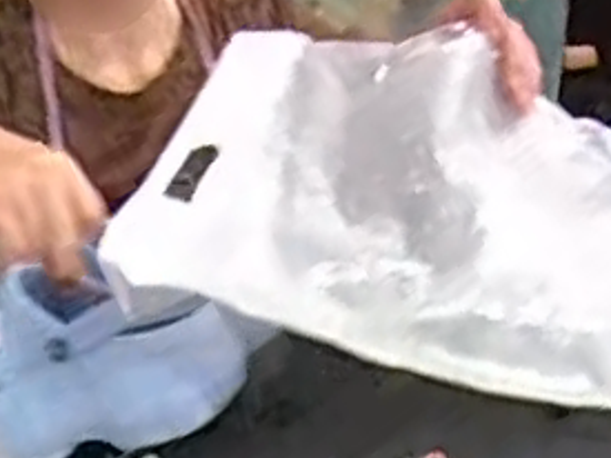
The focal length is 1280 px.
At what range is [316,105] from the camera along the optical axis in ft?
2.780

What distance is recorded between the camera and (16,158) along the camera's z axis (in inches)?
33.15

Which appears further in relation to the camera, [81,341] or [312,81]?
[312,81]

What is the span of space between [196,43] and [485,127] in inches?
15.55

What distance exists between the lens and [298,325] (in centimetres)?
69.5

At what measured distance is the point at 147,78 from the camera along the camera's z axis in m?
1.123

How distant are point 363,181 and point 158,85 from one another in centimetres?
37.8

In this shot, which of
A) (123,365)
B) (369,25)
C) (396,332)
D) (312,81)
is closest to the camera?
(396,332)

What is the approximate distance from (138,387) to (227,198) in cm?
12.5

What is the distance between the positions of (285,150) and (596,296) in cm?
22.1

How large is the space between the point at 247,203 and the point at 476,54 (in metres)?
0.185

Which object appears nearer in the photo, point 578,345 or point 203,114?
point 578,345

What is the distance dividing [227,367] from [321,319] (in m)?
0.118

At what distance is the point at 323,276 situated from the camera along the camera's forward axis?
0.713 m

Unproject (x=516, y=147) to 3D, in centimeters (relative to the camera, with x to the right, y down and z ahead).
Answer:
(14.1, -5.4, 84.7)

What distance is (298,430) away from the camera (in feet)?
2.765

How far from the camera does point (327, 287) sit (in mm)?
707

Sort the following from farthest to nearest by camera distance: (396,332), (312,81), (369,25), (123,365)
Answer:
(369,25) → (312,81) → (123,365) → (396,332)

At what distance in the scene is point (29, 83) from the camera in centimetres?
110.6

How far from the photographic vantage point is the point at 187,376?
78.4 cm

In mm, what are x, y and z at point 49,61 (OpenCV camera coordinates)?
(-215, -143, 1109)

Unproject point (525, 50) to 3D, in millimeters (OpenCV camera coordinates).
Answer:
(149, -122, 856)

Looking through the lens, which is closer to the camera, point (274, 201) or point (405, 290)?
point (405, 290)
